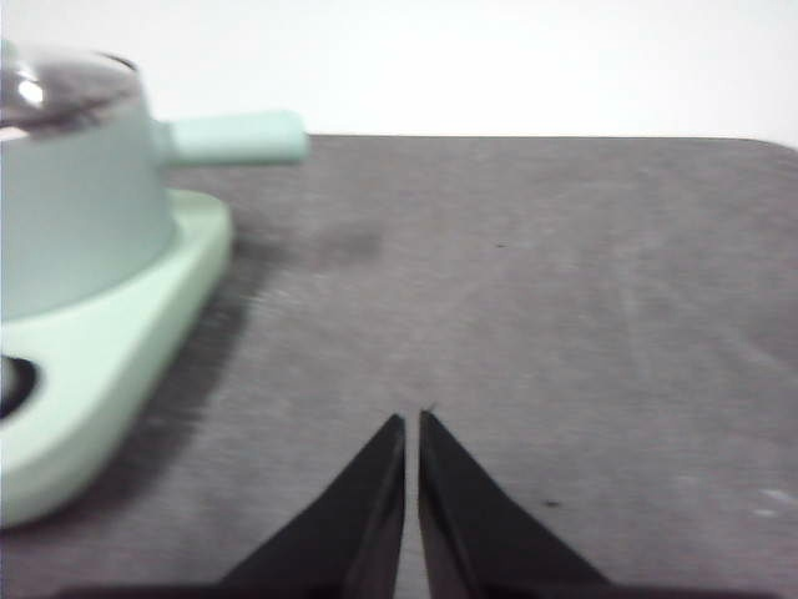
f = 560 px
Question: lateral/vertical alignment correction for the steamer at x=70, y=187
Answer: left by 15.5 cm and up by 2.6 cm

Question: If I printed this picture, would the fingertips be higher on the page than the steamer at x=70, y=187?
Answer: no

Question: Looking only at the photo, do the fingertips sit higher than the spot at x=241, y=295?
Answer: no

